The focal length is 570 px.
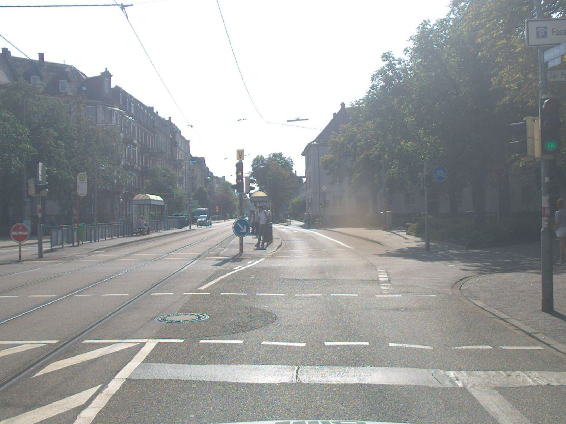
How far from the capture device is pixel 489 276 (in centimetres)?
1357

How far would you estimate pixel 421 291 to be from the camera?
1119 cm

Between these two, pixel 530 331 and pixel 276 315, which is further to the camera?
pixel 276 315

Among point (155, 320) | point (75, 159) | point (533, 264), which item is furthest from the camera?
point (75, 159)

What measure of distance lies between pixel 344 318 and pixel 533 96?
35.1ft

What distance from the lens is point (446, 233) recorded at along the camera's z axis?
90.1 ft

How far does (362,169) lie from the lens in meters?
57.7

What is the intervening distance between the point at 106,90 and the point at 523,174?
51.4 meters

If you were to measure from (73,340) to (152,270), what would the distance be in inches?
353

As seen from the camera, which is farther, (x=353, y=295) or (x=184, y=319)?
(x=353, y=295)

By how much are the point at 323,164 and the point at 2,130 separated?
134 ft

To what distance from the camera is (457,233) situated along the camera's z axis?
1026 inches

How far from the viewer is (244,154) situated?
21721 millimetres

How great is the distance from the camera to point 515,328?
25.0ft

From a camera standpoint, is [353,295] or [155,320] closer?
[155,320]

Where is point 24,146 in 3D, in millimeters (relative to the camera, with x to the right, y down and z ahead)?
(-18168, -4425, 40391)

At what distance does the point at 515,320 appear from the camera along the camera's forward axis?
8.13 meters

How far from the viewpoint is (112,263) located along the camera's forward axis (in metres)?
18.7

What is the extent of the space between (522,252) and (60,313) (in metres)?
15.9

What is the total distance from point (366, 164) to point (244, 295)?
46.3m

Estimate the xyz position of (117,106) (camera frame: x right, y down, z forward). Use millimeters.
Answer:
(-22087, -13429, 76417)

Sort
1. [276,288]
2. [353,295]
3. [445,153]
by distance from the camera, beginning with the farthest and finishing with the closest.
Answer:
[445,153] → [276,288] → [353,295]

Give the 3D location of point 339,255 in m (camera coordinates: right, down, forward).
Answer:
(2.07, 1.52, 20.90)
